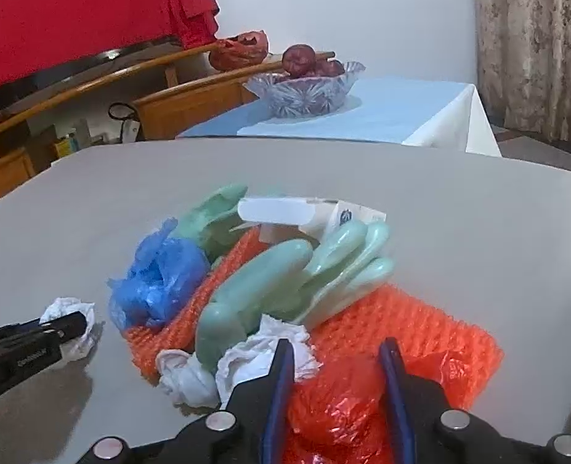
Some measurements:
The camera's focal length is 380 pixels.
closest to lens, the point at (257, 423) or the point at (555, 204): point at (257, 423)
depth reading for the point at (554, 176) (inches): 14.5
lens-to-point at (95, 103) distance (inches): 60.5
camera range to the point at (453, 300) (inches): 9.5
